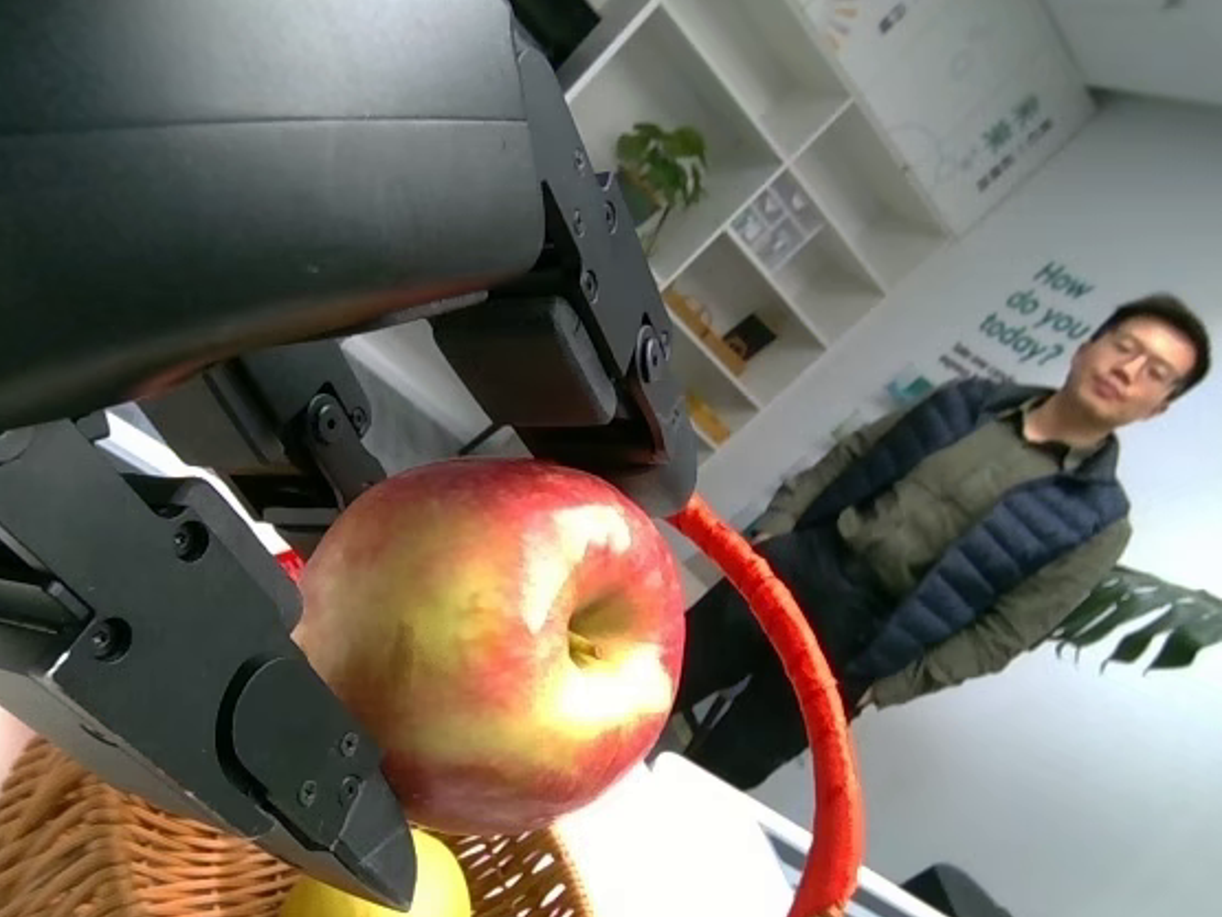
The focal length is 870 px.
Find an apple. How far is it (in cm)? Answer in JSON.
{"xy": [491, 621], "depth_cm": 12.6}
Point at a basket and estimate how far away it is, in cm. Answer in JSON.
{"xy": [126, 913], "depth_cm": 18.0}
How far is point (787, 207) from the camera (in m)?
3.78
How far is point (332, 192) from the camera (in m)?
0.07
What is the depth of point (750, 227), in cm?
379.8
